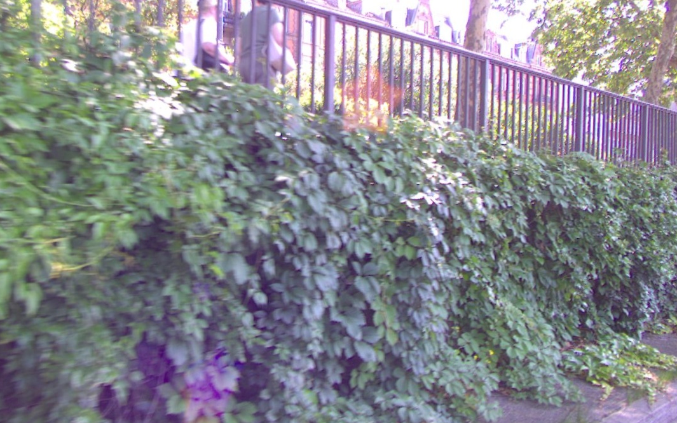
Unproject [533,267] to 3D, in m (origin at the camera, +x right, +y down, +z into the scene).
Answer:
(1.61, 0.45, 5.62)

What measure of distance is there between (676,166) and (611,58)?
102 feet

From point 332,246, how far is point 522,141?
347cm

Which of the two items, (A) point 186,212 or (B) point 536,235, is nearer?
(A) point 186,212

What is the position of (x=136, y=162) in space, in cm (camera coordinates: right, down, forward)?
(-80, -18, 240)

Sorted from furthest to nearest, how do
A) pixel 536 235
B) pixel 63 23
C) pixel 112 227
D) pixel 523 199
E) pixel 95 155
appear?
pixel 536 235 → pixel 523 199 → pixel 63 23 → pixel 95 155 → pixel 112 227

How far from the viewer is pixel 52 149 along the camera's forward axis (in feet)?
7.54

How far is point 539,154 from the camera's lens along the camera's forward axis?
619 centimetres

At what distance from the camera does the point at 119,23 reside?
287 centimetres

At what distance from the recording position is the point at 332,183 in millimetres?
3290

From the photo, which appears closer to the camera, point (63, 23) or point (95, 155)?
point (95, 155)

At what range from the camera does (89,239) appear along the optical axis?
7.04 ft

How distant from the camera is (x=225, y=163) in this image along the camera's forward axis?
306cm

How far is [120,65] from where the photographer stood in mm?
2908

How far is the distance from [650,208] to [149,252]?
5476mm

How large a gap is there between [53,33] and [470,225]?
112 inches

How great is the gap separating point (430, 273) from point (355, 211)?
136cm

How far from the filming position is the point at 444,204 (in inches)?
155

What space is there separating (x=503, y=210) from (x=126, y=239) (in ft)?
11.4

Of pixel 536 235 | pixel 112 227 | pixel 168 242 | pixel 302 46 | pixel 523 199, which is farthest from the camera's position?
pixel 536 235

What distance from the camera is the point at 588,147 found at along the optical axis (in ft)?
24.1

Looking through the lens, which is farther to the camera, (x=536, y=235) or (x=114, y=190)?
(x=536, y=235)

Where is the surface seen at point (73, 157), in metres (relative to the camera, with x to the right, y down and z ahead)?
(-1.03, -0.20, 2.34)
